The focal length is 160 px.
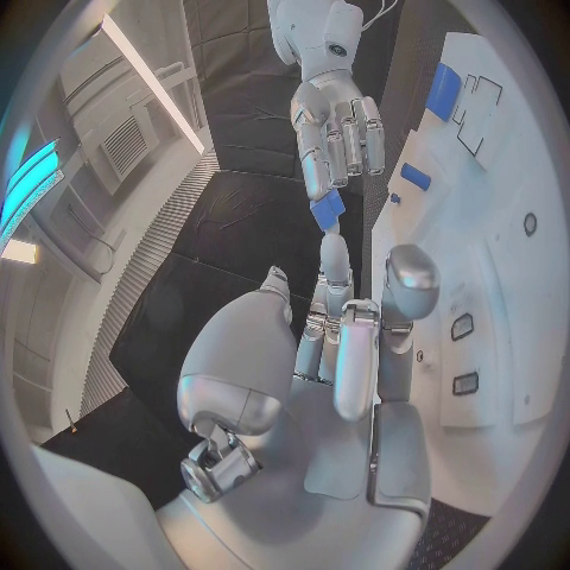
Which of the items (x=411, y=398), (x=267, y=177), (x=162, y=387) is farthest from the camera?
(x=267, y=177)

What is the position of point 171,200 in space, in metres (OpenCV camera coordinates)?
(-1.080, -0.643, 1.195)

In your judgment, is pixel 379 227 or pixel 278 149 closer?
pixel 379 227

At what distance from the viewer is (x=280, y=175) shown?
120.6 centimetres

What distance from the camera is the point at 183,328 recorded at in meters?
0.774

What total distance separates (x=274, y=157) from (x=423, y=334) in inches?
50.35

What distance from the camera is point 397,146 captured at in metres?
0.261

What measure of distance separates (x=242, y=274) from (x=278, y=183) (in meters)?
0.700

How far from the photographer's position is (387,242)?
0.869 feet

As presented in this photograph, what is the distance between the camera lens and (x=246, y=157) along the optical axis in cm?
113.3

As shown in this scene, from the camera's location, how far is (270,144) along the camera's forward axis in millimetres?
989

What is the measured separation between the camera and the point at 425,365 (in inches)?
4.78

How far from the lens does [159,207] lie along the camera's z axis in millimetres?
1174

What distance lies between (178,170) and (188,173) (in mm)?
206

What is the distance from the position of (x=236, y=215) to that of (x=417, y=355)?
120.3 centimetres

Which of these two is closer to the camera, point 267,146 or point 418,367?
point 418,367

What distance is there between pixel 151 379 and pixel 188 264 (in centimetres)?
63.0

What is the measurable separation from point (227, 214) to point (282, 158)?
53.7 centimetres

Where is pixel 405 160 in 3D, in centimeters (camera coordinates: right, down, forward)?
(20.9, -17.6, 20.3)

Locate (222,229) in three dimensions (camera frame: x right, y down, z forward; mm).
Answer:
(-460, -321, 1070)

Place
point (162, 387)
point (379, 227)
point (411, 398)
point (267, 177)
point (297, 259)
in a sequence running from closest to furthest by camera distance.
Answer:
point (411, 398)
point (379, 227)
point (162, 387)
point (297, 259)
point (267, 177)

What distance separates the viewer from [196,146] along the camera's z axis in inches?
52.63
